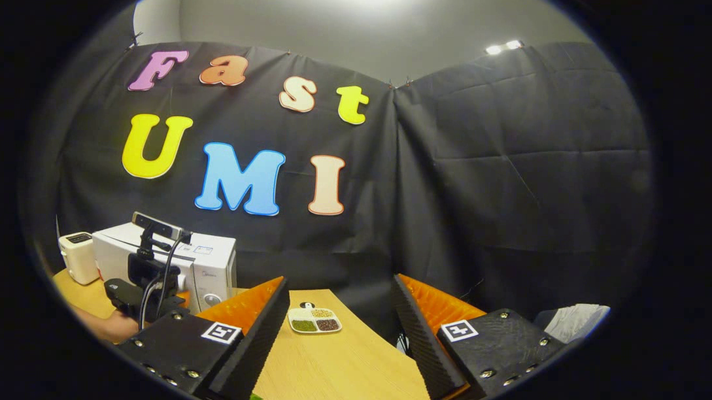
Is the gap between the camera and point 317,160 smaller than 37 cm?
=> Nope
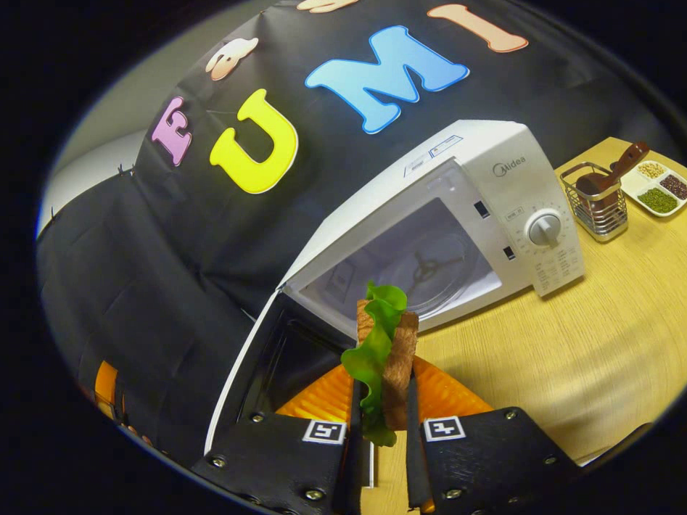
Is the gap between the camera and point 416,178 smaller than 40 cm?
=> Yep
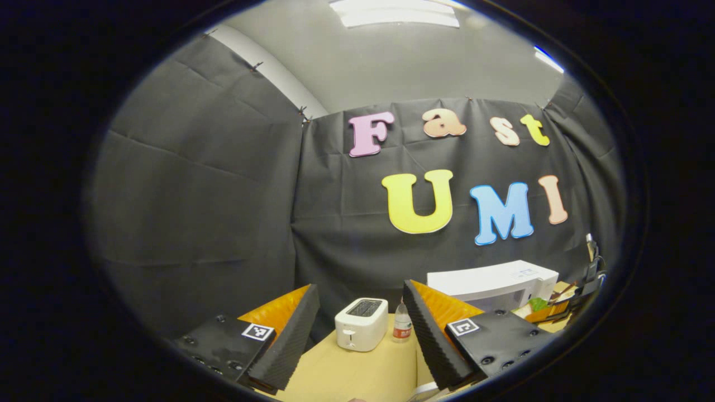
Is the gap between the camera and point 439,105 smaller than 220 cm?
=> Yep
